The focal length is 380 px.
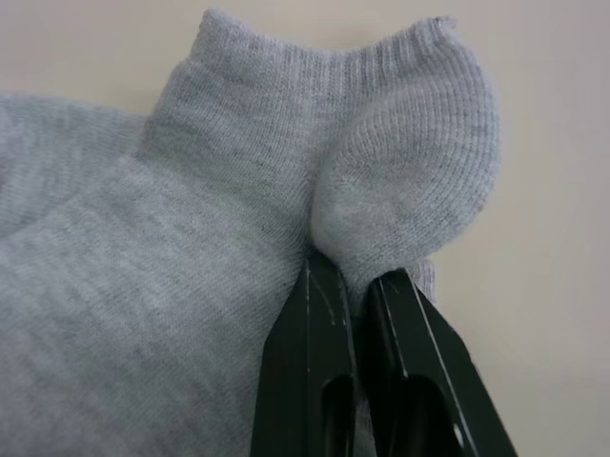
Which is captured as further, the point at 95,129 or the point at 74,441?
the point at 95,129

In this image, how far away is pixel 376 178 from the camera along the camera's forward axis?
0.261 feet

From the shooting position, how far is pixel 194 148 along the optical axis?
9.6cm

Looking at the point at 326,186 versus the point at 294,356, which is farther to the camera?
the point at 326,186

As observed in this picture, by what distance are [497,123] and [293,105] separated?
0.048 m

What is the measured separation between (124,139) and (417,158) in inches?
3.01

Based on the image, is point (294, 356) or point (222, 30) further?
point (222, 30)

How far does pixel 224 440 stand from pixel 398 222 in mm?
55

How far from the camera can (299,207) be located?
0.303ft

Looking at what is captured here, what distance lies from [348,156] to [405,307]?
0.118 feet

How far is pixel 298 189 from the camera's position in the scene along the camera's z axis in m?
0.093

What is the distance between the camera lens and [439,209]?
71 millimetres

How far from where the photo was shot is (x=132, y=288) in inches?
3.24

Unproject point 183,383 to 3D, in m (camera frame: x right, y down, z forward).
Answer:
(-0.025, 0.032, 0.076)

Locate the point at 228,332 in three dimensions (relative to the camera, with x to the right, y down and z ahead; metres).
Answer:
(-0.016, 0.023, 0.080)

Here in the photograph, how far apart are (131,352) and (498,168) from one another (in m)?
0.083

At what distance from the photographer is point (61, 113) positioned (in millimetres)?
102

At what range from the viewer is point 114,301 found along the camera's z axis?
81 millimetres

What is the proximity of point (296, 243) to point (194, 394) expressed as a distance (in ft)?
0.129

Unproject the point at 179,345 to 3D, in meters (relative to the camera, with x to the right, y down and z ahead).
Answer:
(-0.026, 0.025, 0.079)

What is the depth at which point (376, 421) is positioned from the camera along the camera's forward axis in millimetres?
66
